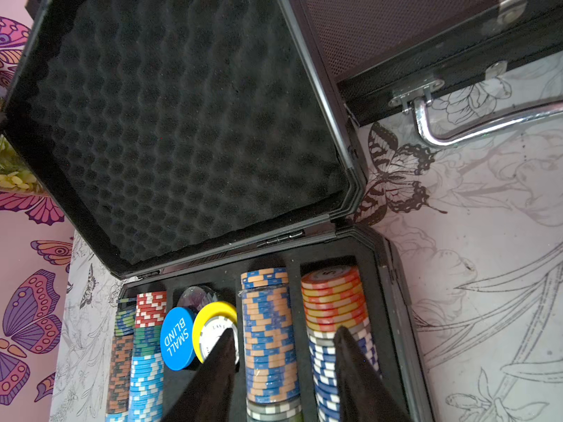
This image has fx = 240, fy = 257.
Query: In this image, is the shiny metal handle less than 9 centimetres from the tips of the fingers? True or false?
Result: False.
